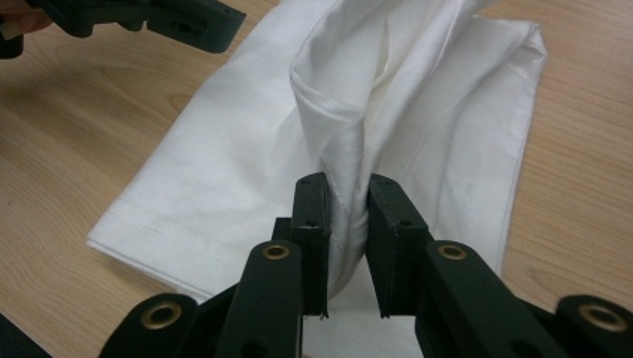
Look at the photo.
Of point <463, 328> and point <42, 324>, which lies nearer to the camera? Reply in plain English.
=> That's point <463, 328>.
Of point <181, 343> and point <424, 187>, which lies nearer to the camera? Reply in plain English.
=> That's point <181, 343>.
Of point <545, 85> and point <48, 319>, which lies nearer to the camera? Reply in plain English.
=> That's point <48, 319>.
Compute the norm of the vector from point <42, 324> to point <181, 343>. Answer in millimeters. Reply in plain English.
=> It comes to 141 millimeters.
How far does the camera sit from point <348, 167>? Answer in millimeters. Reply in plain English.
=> About 102 millimeters.
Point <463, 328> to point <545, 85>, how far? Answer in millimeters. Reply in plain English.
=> Roughly 209 millimeters in a straight line.
